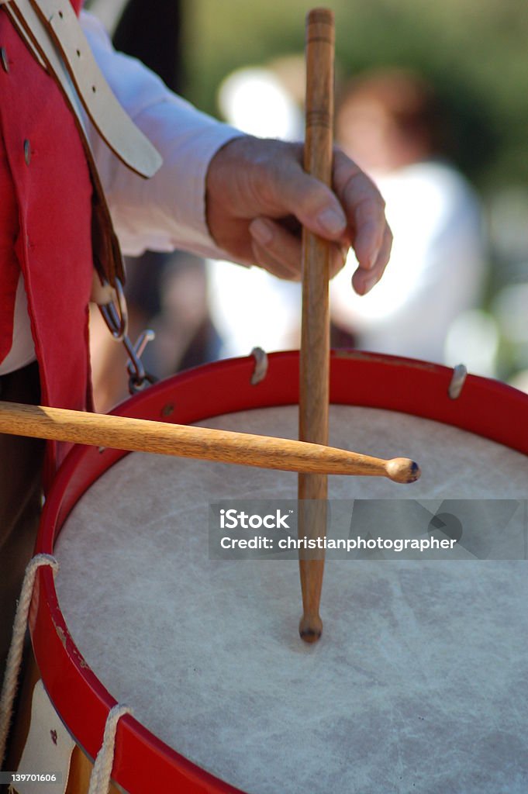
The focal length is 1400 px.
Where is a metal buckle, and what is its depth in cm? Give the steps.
Pixel: (122, 335)
Opposite edges: (106, 283), (143, 388)
Size in the image = sqrt((143 - 106)^2 + (388 - 283)^2) = 111 px
Actual size: about 7.9 cm
Depth = focal length * actual size / size in the image = 1400 * 7.9 / 111 = 99.6 cm
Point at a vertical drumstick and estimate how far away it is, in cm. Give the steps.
Pixel: (318, 308)
Opposite edges: (308, 637), (322, 8)
Size in the image = sqrt((322 - 308)^2 + (637 - 8)^2) = 629 px
Actual size: about 38.9 cm
Depth = focal length * actual size / size in the image = 1400 * 38.9 / 629 = 86.6 cm
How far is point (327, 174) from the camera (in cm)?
93.1
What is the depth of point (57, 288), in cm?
87.7
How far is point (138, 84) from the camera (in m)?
1.088
